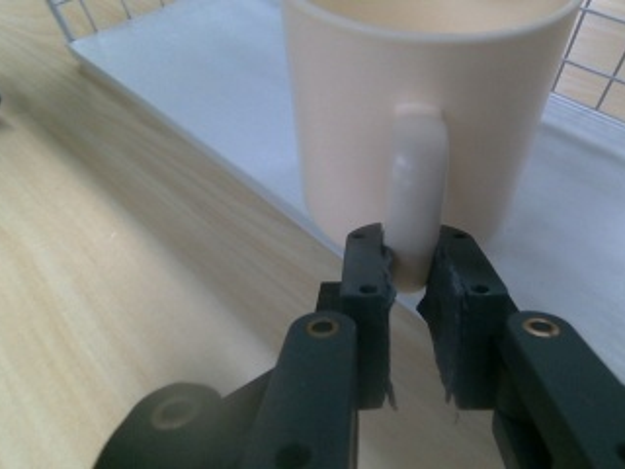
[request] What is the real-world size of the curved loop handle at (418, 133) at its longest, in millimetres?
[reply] roughly 43 mm
